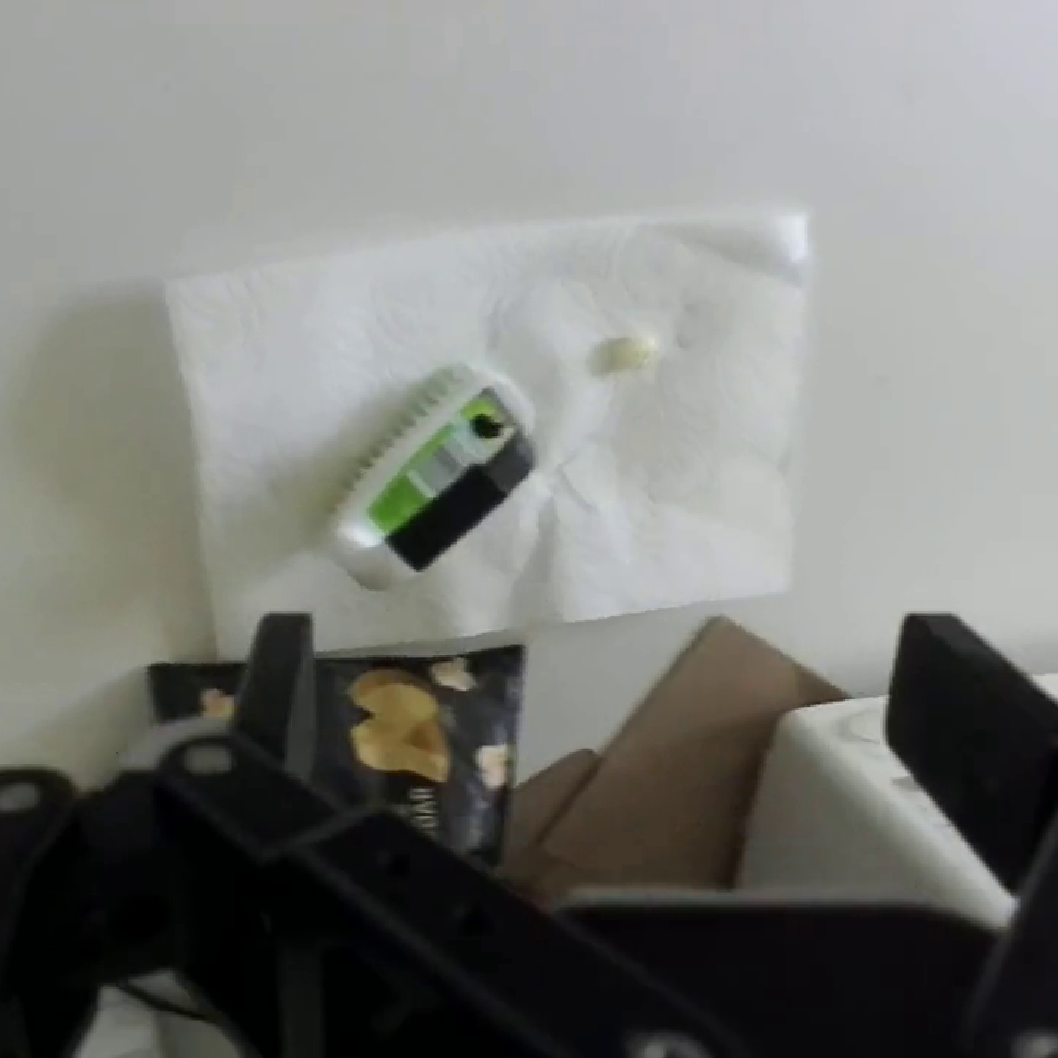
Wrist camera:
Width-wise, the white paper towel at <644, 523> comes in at 172 millimetres.
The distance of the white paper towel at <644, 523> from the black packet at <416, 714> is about 135 millimetres.
